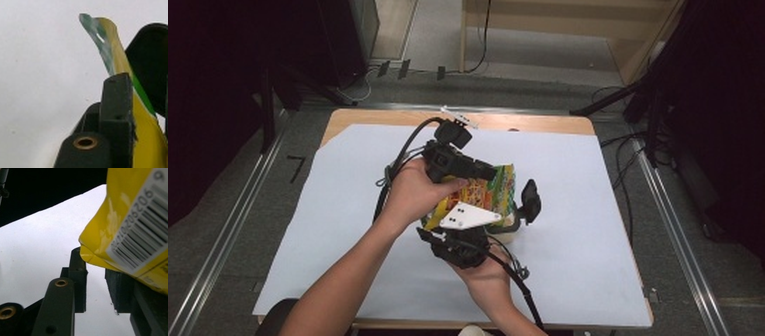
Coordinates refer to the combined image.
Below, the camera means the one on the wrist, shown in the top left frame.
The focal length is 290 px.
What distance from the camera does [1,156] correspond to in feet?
0.908

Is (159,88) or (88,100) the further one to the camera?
(88,100)

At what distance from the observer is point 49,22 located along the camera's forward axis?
36.0cm

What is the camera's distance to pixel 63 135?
0.302m

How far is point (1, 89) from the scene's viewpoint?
0.307 m

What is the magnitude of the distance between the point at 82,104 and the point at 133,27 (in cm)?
14.0

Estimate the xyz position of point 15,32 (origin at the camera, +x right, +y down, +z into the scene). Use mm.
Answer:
(-76, -57, 341)

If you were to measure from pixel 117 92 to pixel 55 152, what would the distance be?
0.697 feet

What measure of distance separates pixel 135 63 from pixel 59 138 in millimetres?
135

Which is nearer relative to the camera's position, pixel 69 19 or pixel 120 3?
pixel 69 19

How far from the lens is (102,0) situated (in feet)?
1.313

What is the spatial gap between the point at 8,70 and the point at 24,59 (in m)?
0.022

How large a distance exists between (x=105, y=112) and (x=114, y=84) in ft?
0.065

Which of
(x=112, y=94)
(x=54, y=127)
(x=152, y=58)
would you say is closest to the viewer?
(x=112, y=94)

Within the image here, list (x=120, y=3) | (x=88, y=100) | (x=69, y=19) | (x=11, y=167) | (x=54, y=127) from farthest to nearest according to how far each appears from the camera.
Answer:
(x=120, y=3) > (x=69, y=19) > (x=88, y=100) > (x=54, y=127) > (x=11, y=167)

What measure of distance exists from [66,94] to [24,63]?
5.6 centimetres

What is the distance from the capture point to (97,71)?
1.137ft

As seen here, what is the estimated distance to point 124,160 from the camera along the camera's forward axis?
78mm

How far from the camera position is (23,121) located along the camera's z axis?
0.297 m

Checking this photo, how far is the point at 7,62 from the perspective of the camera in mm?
322

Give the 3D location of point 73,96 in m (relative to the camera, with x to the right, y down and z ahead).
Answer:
(-0.011, 0.014, 0.325)

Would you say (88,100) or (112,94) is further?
(88,100)

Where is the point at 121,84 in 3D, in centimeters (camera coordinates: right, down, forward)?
(1.3, 0.0, 9.8)
